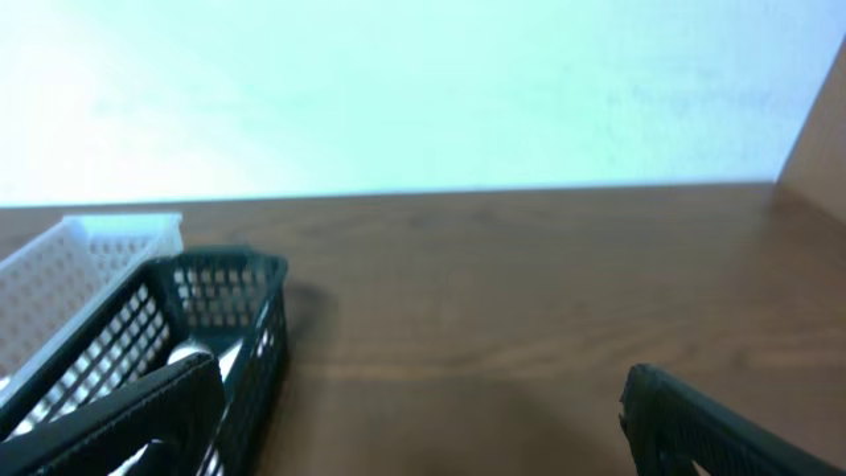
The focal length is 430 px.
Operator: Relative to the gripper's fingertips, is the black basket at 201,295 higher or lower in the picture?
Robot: higher
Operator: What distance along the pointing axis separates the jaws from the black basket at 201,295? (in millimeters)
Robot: 245
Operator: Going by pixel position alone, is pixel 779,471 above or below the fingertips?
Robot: below
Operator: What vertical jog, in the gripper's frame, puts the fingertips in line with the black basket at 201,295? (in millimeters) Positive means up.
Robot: -131
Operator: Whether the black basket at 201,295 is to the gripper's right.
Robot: no
